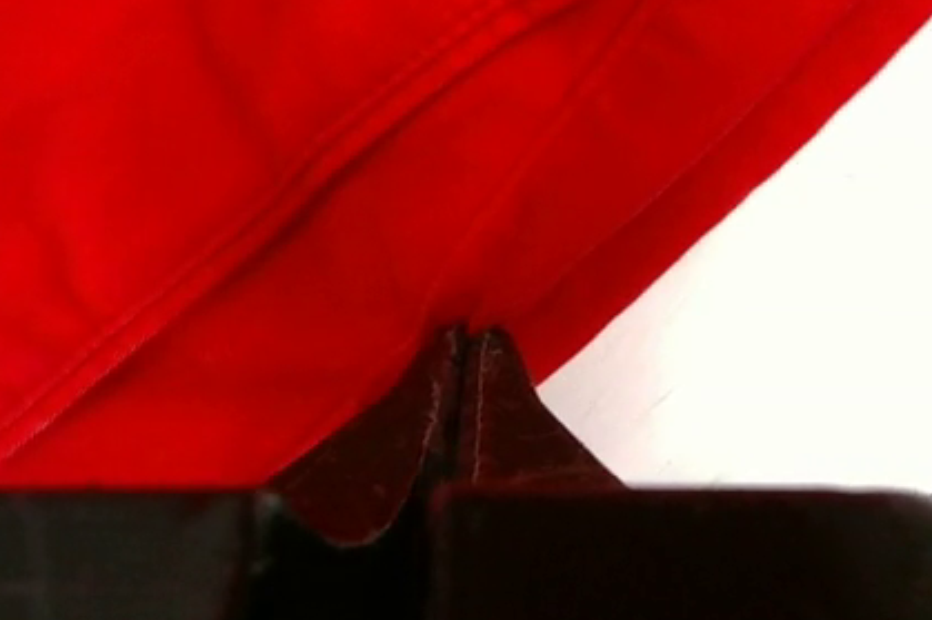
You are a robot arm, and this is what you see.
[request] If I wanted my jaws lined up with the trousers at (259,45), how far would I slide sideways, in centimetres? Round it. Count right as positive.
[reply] -3
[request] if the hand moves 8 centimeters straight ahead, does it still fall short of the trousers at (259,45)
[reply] Nope
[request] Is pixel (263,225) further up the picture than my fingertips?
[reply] Yep
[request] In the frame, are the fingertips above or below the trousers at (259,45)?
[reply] Below
